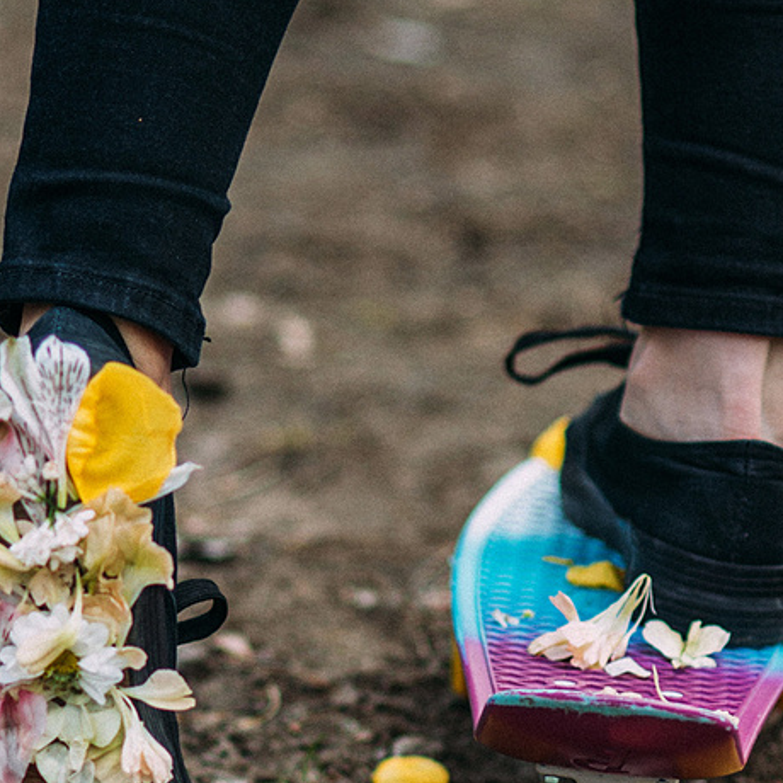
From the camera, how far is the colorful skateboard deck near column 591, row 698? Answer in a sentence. The distance from the camera to the colorful skateboard deck near column 591, row 698 is 1.23 m.
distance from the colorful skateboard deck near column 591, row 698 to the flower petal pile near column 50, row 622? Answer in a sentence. The straight-line distance between the colorful skateboard deck near column 591, row 698 and the flower petal pile near column 50, row 622 is 0.22 m.
